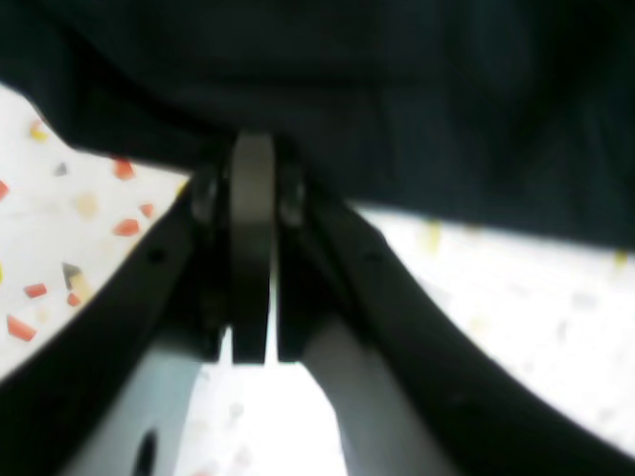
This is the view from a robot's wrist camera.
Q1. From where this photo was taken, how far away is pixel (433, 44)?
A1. 197mm

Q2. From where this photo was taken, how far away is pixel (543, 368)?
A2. 228mm

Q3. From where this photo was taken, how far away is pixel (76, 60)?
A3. 188mm

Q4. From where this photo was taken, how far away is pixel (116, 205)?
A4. 208mm

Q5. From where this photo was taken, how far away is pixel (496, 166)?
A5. 205mm

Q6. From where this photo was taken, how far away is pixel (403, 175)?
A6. 203mm

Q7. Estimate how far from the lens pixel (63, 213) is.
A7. 207mm

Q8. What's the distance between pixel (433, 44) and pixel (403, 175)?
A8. 49mm

